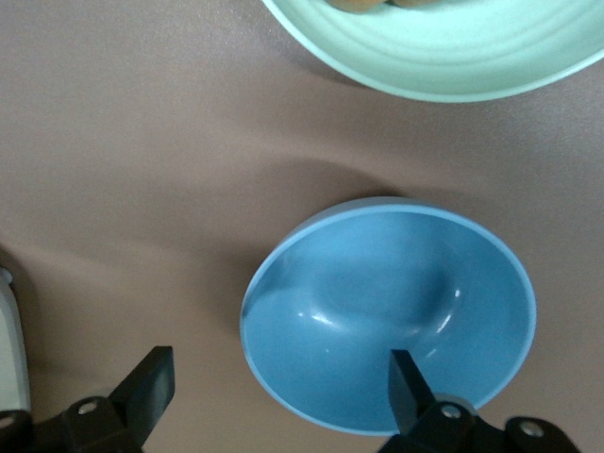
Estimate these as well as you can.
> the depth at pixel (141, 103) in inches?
Close to 7.3 inches.
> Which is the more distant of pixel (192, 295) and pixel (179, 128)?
Pixel (192, 295) is the farther one.
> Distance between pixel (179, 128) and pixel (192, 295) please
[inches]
They're about 4.1 inches apart.
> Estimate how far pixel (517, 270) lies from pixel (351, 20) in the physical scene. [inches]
They're about 5.0 inches apart.
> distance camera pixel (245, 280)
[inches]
Estimated at 9.0 inches.
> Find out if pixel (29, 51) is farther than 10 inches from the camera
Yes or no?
No.
